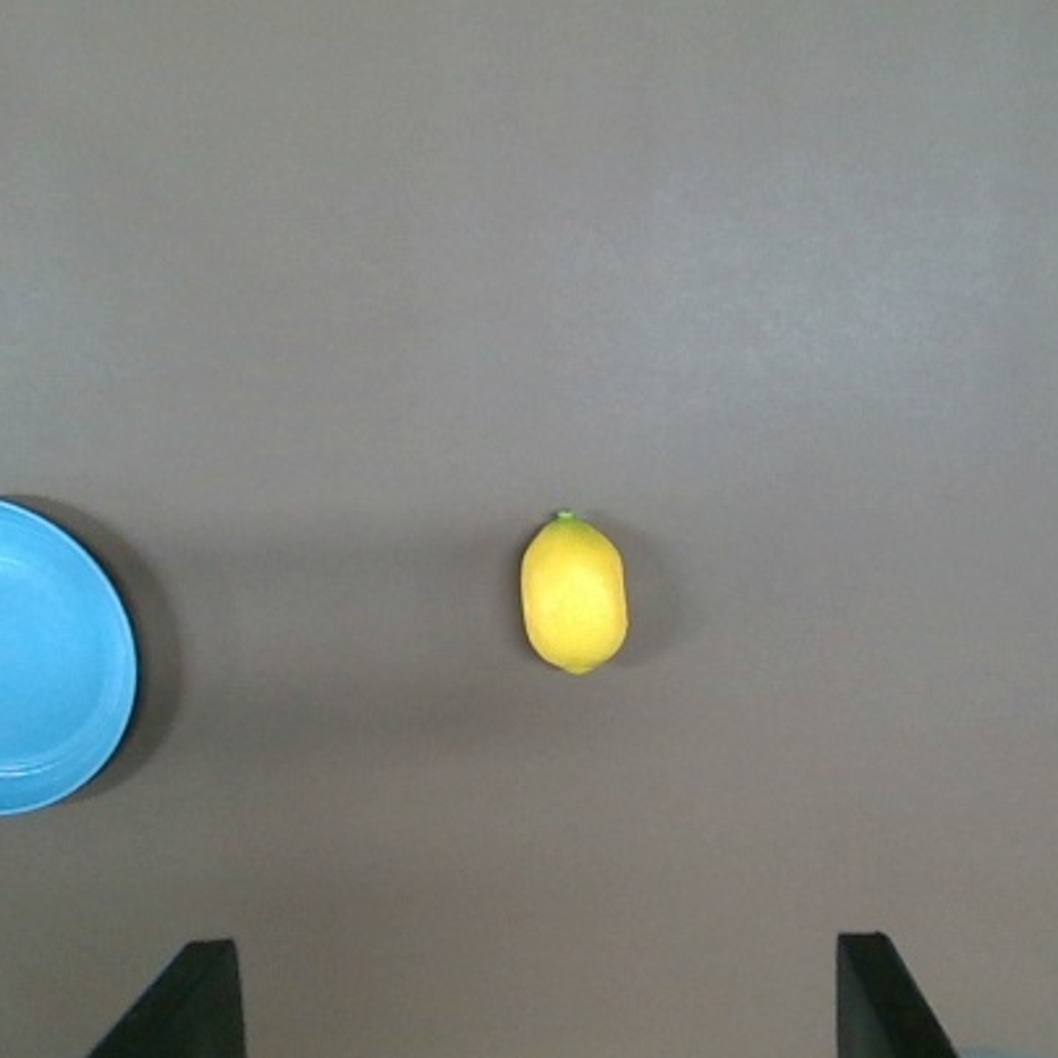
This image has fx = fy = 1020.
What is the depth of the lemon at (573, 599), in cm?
58.6
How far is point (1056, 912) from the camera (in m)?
0.645
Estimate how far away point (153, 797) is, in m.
0.642
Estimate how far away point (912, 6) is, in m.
0.552
